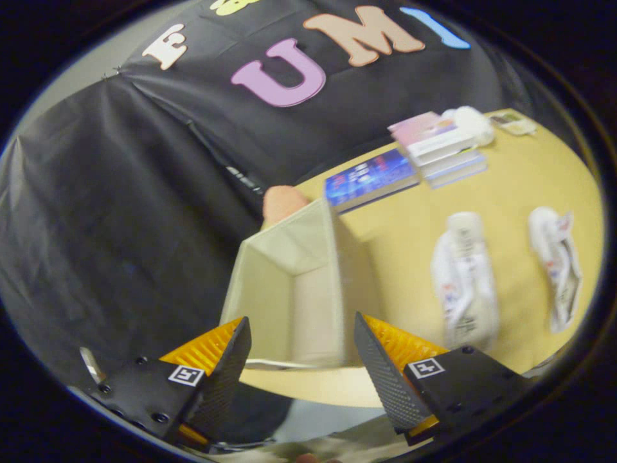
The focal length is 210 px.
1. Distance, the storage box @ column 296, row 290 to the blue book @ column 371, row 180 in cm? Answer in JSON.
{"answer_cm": 35.7}
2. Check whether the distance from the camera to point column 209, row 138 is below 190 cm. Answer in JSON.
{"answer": true}
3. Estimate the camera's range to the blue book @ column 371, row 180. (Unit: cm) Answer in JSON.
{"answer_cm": 51.1}
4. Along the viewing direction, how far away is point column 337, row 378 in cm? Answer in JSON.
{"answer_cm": 26.3}
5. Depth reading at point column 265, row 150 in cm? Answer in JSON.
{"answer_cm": 82.8}
